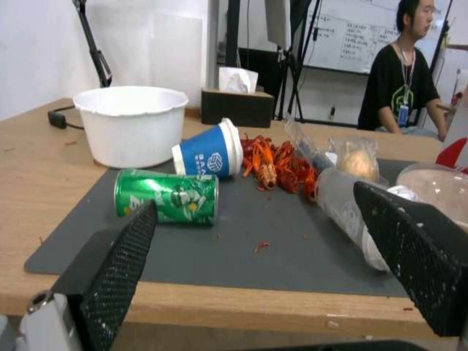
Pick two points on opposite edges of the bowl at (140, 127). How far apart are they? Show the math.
Physical size ≈ 18.3 cm
Edge pixels: (84, 127), (182, 127)
Size in pixels = 182 − 84 = 98 px
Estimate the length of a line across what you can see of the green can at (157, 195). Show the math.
Physical size ≈ 14.1 cm
Edge pixels: (114, 193), (217, 200)
Size in pixels = √((217 − 114)² + (200 − 193)²) = 103 px
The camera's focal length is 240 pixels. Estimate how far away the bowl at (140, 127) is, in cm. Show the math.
Depth = focal length × physical size / size in pixels = 240 × 18.3 / 98 = 44.8 cm
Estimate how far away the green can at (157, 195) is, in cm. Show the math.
Depth = focal length × physical size / size in pixels = 240 × 14.1 / 103 = 32.9 cm
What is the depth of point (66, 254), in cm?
28.9
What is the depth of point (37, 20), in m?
0.740
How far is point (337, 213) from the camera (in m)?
0.356
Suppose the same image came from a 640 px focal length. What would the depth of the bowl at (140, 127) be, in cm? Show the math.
Depth = focal length × physical size / size in pixels = 640 × 18.3 / 98 = 119.5 cm
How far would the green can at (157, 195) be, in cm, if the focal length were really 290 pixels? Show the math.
Depth = focal length × physical size / size in pixels = 290 × 14.1 / 103 = 39.7 cm
